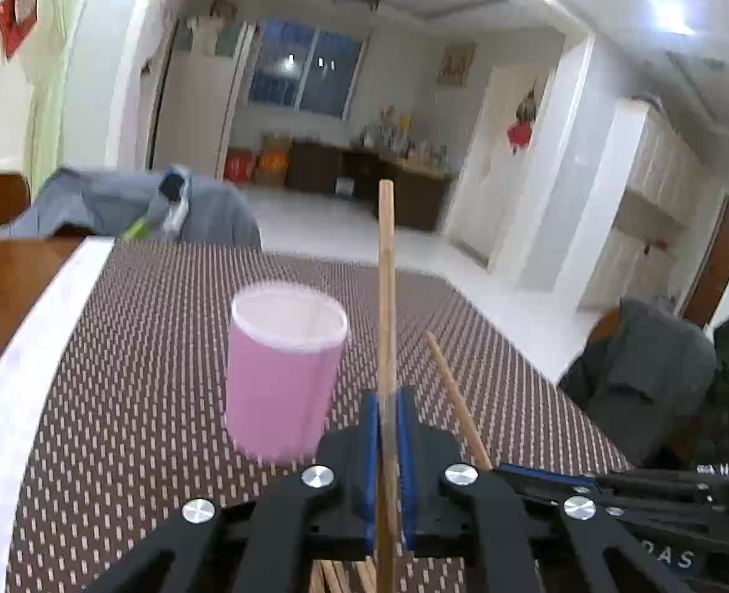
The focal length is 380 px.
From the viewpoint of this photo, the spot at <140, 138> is 240 cm away.
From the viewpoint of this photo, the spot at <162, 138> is 300 cm away.
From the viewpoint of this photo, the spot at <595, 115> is 244 cm away.
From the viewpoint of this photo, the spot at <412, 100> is 433 cm away.
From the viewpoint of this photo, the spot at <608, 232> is 262 cm away.
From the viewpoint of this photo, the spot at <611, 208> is 257 cm away.
